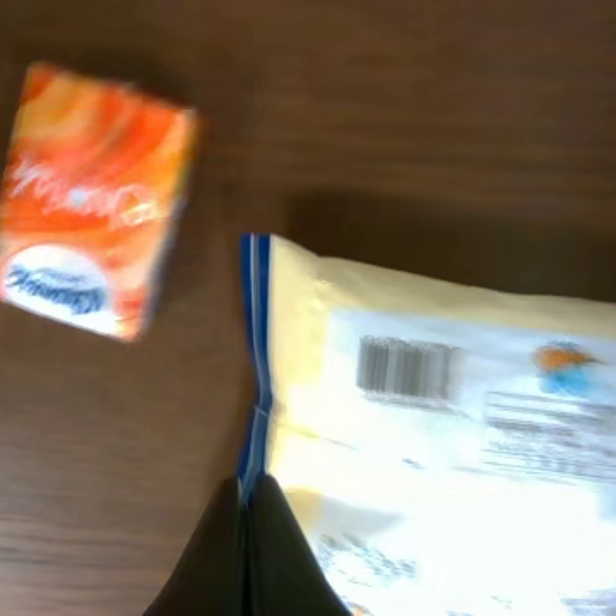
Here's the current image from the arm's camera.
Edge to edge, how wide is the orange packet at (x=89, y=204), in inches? 2.0in or so.
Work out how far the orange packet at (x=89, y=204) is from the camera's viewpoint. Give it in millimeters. Maybe 163mm.
